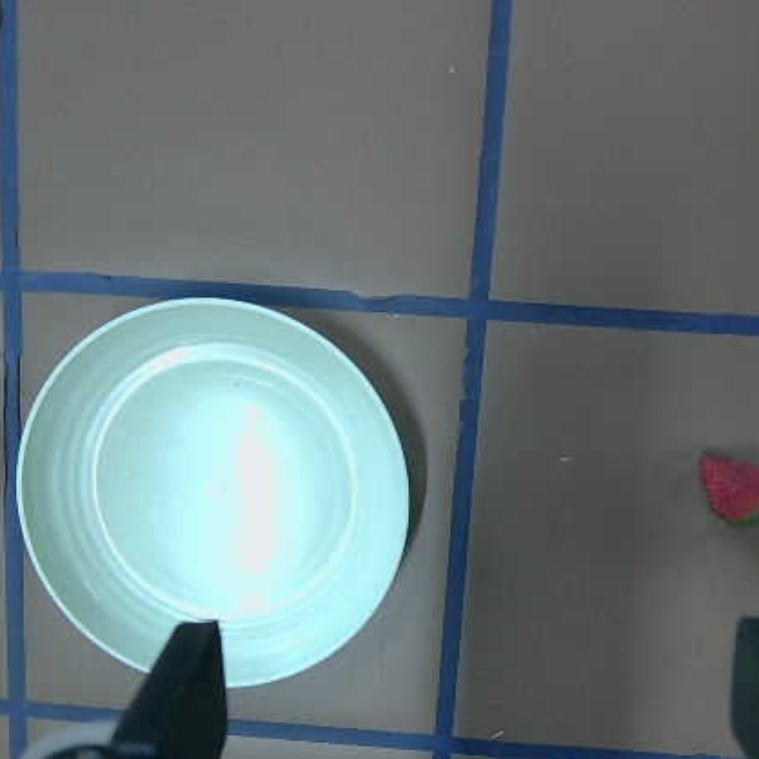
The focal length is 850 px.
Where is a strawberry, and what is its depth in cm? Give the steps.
Position in the image: (738, 489)
Opposite edges: (737, 462), (737, 525)
Size in pixels = 525 - 462 = 63 px
Physical size: about 3.1 cm
Distance from the camera = focal length * physical size / size in pixels = 850 * 3.1 / 63 = 41.8 cm
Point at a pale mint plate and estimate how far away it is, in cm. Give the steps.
Position in the image: (213, 463)
Opposite edges: (21, 455), (405, 525)
Size in pixels = sqrt((405 - 21)^2 + (525 - 455)^2) = 390 px
Physical size: about 19.4 cm
Distance from the camera = focal length * physical size / size in pixels = 850 * 19.4 / 390 = 42.3 cm
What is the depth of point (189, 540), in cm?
44.3
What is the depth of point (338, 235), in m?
0.42
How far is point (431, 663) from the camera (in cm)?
45.7
